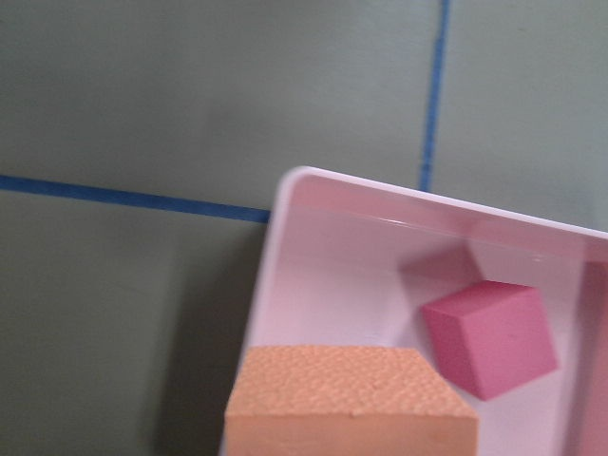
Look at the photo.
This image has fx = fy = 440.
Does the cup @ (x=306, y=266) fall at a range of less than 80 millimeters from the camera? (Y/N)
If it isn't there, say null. null
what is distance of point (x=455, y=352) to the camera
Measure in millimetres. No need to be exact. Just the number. 320
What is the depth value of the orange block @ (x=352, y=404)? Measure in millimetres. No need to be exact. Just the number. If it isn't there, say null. 107
